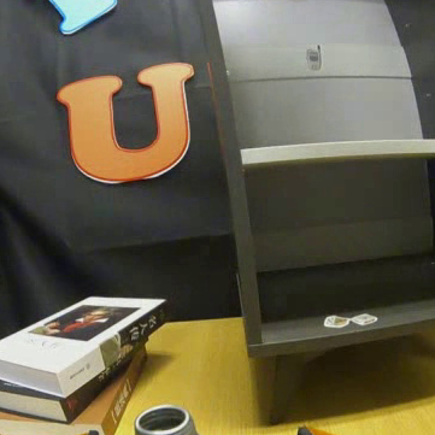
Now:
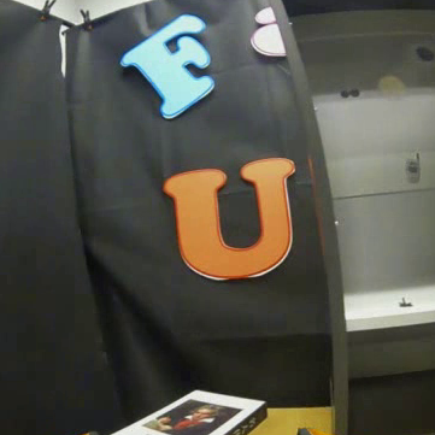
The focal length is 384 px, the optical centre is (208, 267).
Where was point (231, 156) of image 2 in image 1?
[129, 63]
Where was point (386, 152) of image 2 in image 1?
[286, 44]
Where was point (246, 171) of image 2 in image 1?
[143, 76]
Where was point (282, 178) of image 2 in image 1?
[180, 81]
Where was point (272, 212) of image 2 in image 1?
[169, 113]
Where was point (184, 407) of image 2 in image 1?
[76, 312]
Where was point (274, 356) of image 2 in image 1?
[173, 259]
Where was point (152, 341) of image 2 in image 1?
[43, 252]
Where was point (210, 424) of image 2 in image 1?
[102, 324]
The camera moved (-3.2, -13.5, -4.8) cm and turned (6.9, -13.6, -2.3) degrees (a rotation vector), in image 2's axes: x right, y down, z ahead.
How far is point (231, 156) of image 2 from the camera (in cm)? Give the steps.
Same point in image 1: (129, 63)
Lens distortion: too large to triangulate
Depth by eye ≈ 86.8 cm
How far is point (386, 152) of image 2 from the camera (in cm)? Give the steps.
Same point in image 1: (286, 44)
Lens distortion: too large to triangulate
Depth by eye ≈ 60.2 cm
